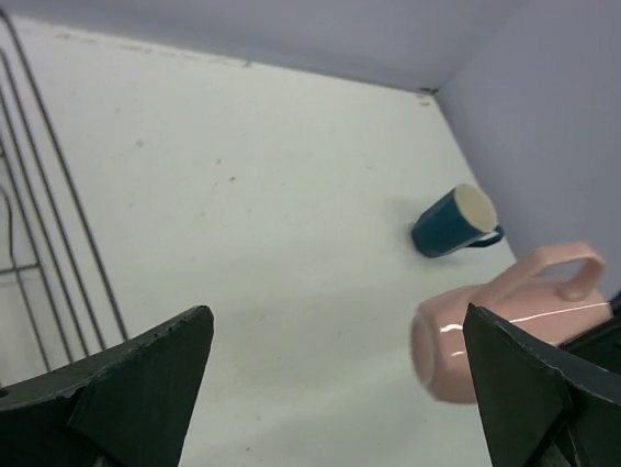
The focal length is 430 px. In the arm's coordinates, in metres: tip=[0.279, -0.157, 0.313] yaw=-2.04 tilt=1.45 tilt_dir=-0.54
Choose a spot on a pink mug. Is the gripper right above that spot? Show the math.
Pink mug: pixel (554, 308)
Spot straight below the gripper: (151, 463)
Offset right in the image ≈ 0.153 m
Offset up in the image ≈ 0.059 m
Image right, in the arm's axes = (cos(yaw), sin(yaw)) = (cos(-2.04), sin(-2.04)) = (-0.452, -0.892)
Image up, in the arm's axes = (-sin(yaw), cos(yaw)) = (0.892, -0.452)
Move = offset right × image right + offset up × image up = 0.153 × (-0.452, -0.892) + 0.059 × (0.892, -0.452) = (-0.017, -0.163) m
Target = tip + move = (0.279, -0.157) + (-0.017, -0.163) = (0.262, -0.320) m
Distance to move = √((-0.017)² + (-0.163)²) = 0.164 m
Lined up (within 0.02 m)? 0.164 ≥ 0.02, so no
